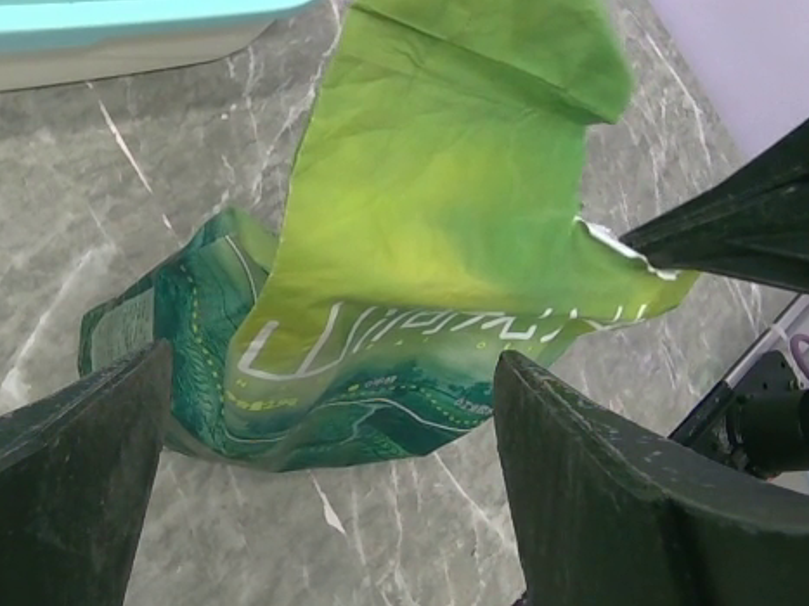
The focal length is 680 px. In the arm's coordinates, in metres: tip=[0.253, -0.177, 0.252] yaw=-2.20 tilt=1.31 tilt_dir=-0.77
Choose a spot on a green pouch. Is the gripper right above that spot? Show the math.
Green pouch: pixel (338, 341)
Going straight down, the gripper lands at: (133, 474)
Error right in the image ≈ 0.025 m
Error up in the image ≈ 0.022 m
Image right, in the arm's axes = (cos(yaw), sin(yaw)) = (cos(-2.20), sin(-2.20)) = (-0.589, -0.808)
Image up, in the arm's axes = (-sin(yaw), cos(yaw)) = (0.808, -0.589)
Move = error right × image right + error up × image up = 0.025 × (-0.589, -0.808) + 0.022 × (0.808, -0.589) = (0.003, -0.033) m
Goal = tip + move = (0.253, -0.177) + (0.003, -0.033) = (0.256, -0.210) m
Distance to move = √(0.003² + (-0.033)²) = 0.033 m
Lined up (within 0.02 m)? 0.033 ≥ 0.02, so no
